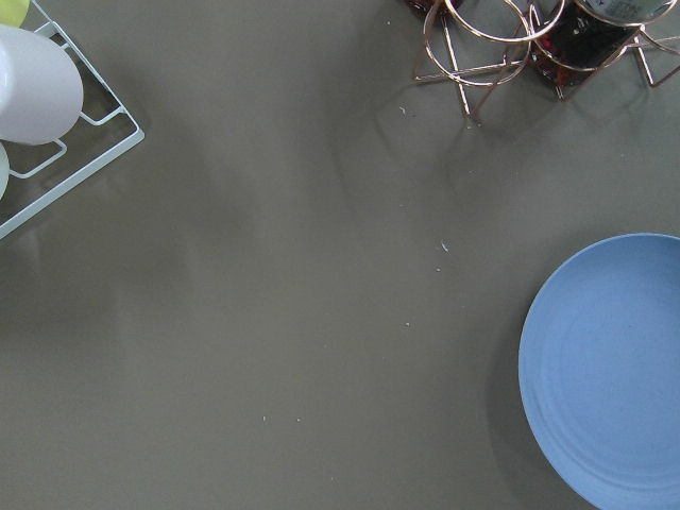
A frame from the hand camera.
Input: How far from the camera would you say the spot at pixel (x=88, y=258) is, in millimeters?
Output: The camera is 405mm from the spot at pixel (x=88, y=258).
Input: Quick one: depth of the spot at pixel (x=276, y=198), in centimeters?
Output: 42.1cm, roughly.
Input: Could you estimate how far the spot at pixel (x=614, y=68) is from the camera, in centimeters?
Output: I'd estimate 45.7cm.
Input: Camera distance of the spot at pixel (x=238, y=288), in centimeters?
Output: That's 40.6cm.
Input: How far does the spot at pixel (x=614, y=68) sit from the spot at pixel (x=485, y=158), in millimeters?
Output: ~157mm
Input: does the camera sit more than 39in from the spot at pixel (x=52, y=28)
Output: No.
